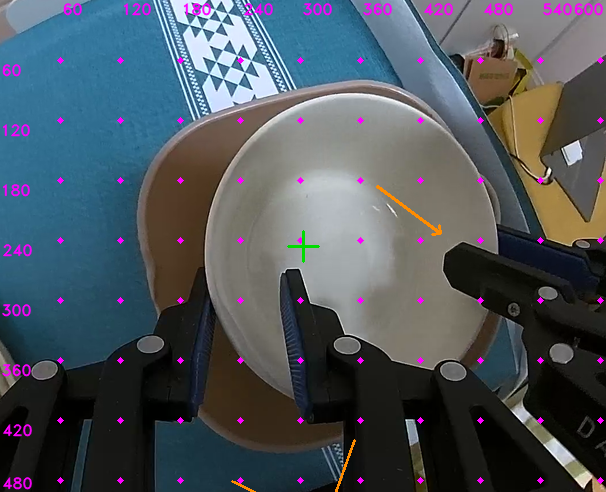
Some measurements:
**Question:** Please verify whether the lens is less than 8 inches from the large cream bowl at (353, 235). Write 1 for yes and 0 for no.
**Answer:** 1

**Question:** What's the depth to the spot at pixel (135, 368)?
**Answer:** ~2.6 inches.

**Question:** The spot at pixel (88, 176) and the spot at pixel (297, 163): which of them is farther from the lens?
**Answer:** The spot at pixel (88, 176).

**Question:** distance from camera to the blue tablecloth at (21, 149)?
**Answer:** ~6.5 inches.

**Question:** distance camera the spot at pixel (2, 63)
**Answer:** ~6.3 inches.

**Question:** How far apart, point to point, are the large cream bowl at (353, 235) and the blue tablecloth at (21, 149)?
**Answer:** ~8.2 inches.

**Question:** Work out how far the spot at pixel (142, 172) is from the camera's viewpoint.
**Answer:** ~7.1 inches.

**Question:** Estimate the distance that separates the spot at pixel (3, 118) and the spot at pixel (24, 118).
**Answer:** ~0.8 inches.

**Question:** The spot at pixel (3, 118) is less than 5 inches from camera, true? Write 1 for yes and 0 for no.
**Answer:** 0

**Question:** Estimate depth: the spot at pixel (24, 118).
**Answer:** ~6.5 inches.

